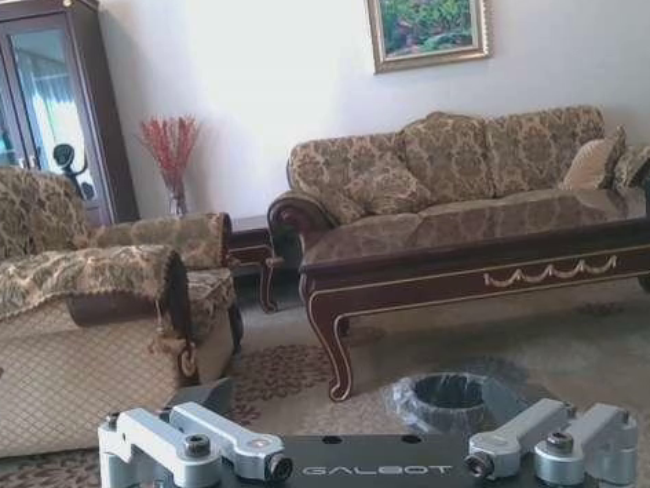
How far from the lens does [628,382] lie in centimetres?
173.6

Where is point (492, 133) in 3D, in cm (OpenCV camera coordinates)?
(109.3, -72.2, 355.6)

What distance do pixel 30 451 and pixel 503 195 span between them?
9.631ft

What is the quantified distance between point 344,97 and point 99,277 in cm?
266.6

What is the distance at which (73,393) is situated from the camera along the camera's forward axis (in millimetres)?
1676

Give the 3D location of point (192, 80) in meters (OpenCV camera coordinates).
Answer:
(-0.914, -1.123, 3.791)

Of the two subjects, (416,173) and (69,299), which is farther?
(416,173)

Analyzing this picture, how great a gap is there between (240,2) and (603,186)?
8.537 ft

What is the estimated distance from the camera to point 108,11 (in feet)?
12.229

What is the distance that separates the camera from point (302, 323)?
2855 mm

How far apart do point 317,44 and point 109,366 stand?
2.776m

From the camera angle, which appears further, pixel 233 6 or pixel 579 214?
pixel 233 6

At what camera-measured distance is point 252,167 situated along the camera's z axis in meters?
3.886

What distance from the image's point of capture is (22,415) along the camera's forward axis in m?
1.684

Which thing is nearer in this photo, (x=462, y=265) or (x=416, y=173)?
(x=462, y=265)

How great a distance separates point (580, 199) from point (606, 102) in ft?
5.646

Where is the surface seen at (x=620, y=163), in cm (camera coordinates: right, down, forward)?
(167.5, -45.6, 305.9)

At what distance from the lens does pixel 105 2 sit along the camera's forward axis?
371.9 cm

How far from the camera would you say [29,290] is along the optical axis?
1496mm

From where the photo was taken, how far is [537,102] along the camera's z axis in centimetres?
378.3

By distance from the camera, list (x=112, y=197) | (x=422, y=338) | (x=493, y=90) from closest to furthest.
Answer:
(x=422, y=338), (x=112, y=197), (x=493, y=90)

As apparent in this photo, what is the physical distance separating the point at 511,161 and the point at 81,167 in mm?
2778

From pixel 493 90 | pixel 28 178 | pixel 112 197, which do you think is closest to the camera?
pixel 28 178
